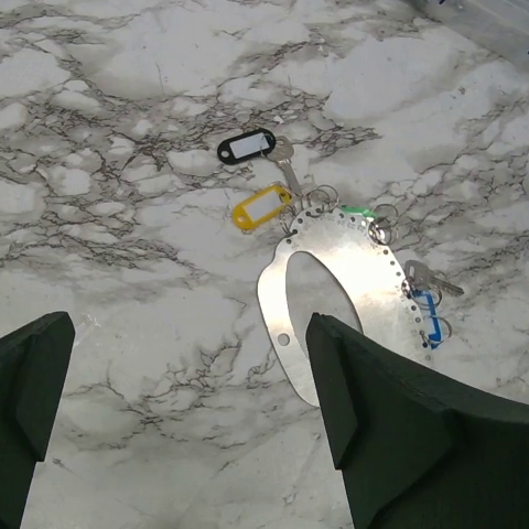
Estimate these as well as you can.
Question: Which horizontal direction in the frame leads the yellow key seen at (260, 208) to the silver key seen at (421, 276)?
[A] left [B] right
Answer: [B]

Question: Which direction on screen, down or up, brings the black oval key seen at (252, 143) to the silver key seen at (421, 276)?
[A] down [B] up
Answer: [A]

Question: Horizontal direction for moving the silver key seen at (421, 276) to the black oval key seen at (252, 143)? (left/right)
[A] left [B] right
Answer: [A]

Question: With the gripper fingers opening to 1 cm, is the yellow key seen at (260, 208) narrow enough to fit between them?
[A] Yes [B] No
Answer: [B]

